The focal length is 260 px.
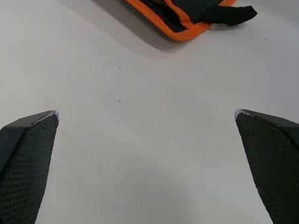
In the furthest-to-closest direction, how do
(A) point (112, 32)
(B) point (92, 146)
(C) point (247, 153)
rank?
1. (A) point (112, 32)
2. (B) point (92, 146)
3. (C) point (247, 153)

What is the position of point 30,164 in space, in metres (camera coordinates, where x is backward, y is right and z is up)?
(-0.072, -0.034, -0.015)

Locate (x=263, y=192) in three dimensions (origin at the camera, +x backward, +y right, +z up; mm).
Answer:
(-88, 36, -25)

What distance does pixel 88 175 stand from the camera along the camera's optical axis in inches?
4.76

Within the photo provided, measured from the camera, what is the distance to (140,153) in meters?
0.140

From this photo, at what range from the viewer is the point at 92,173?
123 mm

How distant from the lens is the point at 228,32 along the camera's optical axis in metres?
0.229

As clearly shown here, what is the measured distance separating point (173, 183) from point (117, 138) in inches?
1.42

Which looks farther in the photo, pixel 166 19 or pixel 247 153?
pixel 166 19

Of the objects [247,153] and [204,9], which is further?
[204,9]

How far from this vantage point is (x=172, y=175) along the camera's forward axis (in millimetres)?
136

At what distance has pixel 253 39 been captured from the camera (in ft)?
0.760

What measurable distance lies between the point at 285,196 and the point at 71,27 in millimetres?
168

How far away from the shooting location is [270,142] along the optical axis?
83 mm

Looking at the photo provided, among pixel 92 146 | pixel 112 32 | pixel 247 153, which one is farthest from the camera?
pixel 112 32

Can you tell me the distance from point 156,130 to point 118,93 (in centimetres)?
3.4

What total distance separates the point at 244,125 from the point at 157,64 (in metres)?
0.098

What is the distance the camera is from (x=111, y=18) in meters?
0.202

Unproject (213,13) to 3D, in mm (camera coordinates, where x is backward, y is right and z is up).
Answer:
(-218, 53, 82)

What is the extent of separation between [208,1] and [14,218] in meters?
0.226

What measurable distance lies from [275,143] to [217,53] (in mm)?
140

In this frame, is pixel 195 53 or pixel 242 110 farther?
pixel 195 53

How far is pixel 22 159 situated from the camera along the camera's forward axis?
6.6 cm
